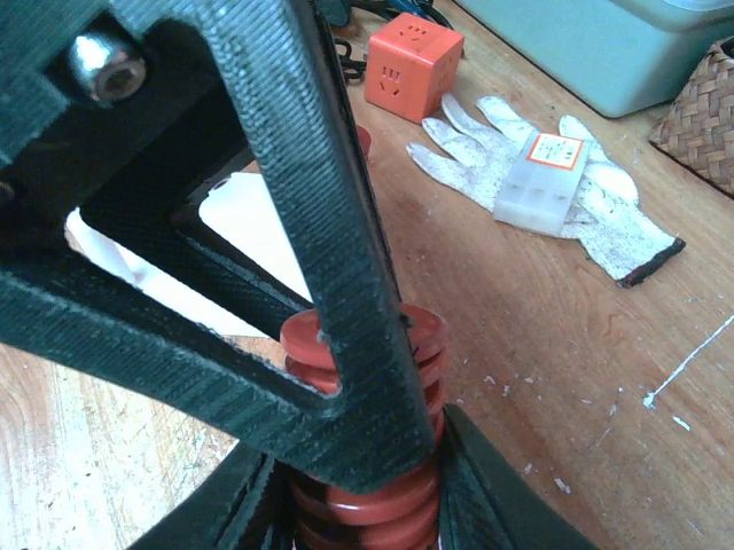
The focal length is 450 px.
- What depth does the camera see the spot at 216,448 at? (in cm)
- approx. 22.1cm
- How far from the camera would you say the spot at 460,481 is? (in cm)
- approx. 6.9cm
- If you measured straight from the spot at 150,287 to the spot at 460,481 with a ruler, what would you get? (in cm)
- approx. 23.9cm
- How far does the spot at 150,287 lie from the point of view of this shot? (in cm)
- approx. 26.1cm
